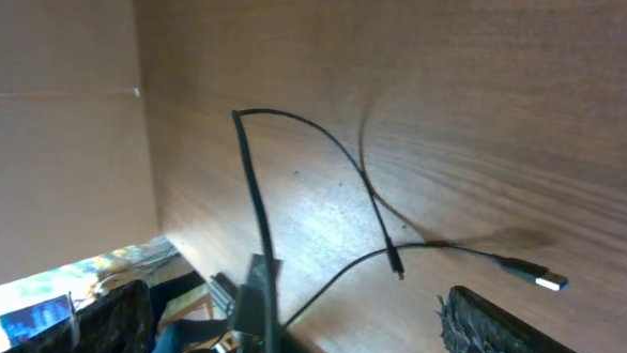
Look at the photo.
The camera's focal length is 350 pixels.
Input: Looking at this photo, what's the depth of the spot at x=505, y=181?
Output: 0.257 m
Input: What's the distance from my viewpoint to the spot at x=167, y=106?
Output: 0.723 m
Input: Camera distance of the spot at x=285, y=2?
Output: 0.390 m
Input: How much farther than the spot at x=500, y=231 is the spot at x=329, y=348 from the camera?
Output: 0.199 m
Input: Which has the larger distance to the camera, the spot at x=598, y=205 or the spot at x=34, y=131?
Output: the spot at x=34, y=131
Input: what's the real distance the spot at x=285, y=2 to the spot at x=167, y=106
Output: 0.436 m
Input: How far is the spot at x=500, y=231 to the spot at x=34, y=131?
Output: 0.863 m
